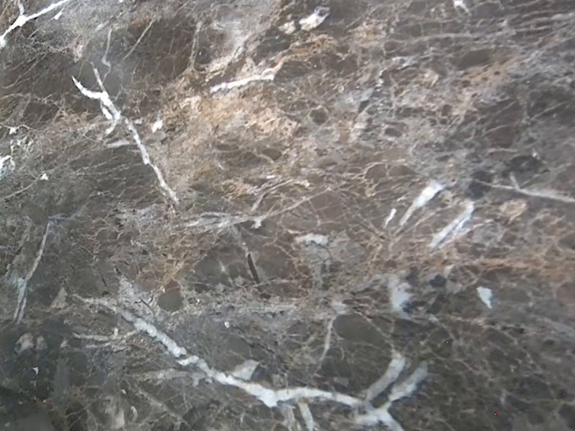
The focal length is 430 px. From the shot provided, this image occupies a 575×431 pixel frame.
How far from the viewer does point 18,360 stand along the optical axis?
237 mm

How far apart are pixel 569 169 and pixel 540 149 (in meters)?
0.013

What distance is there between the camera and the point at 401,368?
184 millimetres

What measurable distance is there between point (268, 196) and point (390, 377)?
10.4 cm

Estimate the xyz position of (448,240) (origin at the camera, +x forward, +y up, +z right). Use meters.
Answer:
(0.204, -0.012, 0.065)

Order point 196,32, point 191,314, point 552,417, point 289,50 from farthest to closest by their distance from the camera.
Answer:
point 196,32 → point 289,50 → point 191,314 → point 552,417

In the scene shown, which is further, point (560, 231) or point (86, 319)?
point (86, 319)

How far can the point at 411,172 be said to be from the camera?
8.76 inches

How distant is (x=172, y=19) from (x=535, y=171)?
0.247m

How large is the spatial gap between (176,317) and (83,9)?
0.956 ft

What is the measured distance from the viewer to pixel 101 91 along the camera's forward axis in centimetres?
32.1

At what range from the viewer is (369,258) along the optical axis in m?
0.209

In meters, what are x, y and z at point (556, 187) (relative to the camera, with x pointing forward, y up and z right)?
(0.203, 0.007, 0.101)

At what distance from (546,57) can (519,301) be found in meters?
0.104

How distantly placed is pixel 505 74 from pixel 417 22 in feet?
0.174

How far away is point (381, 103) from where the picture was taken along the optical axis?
0.243m

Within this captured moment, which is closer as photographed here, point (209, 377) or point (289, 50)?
point (209, 377)

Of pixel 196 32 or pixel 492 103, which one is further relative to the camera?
pixel 196 32

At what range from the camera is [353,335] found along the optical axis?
0.639ft

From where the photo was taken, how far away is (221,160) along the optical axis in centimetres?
25.8

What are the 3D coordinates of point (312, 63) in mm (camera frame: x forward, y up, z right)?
(269, 77, 10)

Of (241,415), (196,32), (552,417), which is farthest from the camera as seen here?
(196,32)

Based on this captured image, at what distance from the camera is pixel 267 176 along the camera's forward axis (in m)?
0.244
